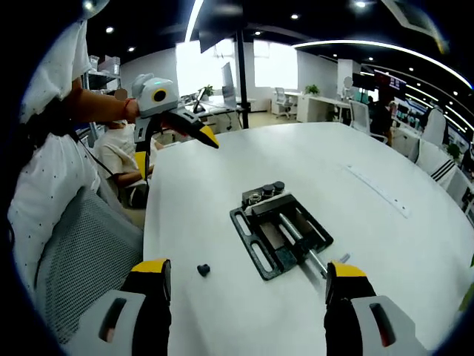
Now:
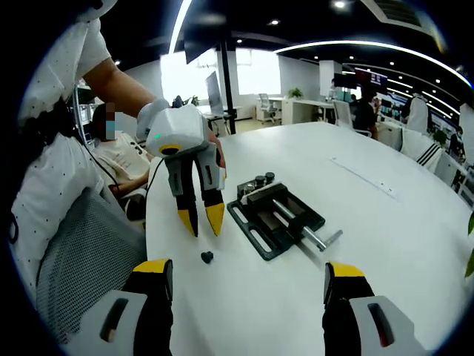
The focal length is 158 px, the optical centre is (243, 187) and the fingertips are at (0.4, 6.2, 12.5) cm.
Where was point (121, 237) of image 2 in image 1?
[118, 239]
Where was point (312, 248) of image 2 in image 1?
[315, 271]
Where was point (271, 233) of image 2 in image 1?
[273, 252]
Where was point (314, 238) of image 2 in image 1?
[319, 264]
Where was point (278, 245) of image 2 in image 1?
[279, 265]
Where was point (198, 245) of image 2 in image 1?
[195, 254]
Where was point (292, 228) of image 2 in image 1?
[296, 250]
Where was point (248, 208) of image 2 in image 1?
[252, 219]
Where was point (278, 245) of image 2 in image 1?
[280, 265]
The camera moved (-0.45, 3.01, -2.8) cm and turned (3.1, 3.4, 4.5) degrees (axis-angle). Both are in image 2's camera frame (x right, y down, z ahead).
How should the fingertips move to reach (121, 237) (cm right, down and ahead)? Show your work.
Match in image 1: (118, 239)
Lens distortion: too large to triangulate
Estimated depth ≈ 22.3 cm
Right of the camera ≈ -23.5 cm
Down from the camera ≈ 9.5 cm
From the fingertips = (right, down, depth) - fingertips = (-23.5, 9.5, 22.3) - (0.4, 6.2, 12.5) = (-23.9, 3.3, 9.8) cm
Would closing now pinch that exact spot? no
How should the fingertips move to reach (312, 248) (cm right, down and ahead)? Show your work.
Match in image 1: (315, 271)
Lens distortion: too large to triangulate
Estimated depth ≈ 23.1 cm
Right of the camera ≈ 11.4 cm
Down from the camera ≈ 10.0 cm
From the fingertips = (right, down, depth) - fingertips = (11.4, 10.0, 23.1) - (0.4, 6.2, 12.5) = (11.0, 3.8, 10.6) cm
Would closing now pinch that exact spot? no
